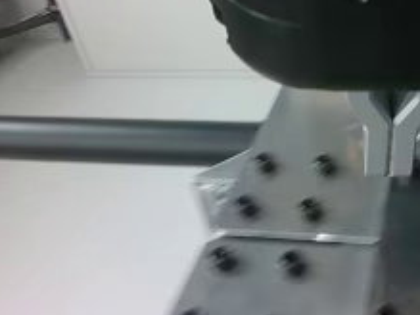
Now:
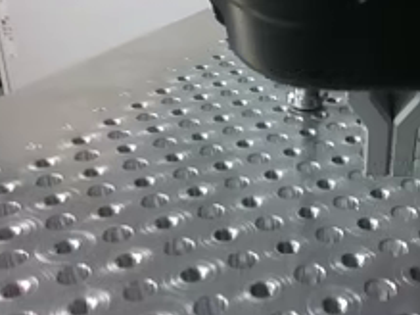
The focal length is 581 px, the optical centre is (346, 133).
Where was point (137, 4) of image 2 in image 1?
out of view
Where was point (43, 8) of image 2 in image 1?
out of view
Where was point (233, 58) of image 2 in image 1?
out of view
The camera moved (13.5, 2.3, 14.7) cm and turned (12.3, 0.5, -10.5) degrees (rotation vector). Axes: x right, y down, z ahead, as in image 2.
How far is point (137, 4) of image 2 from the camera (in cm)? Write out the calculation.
Same point in image 1: out of view, so can't triangulate
Estimated depth ≈ 133.4 cm
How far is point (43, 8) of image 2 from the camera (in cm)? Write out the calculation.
Same point in image 1: out of view, so can't triangulate
Estimated depth ≈ 141.2 cm
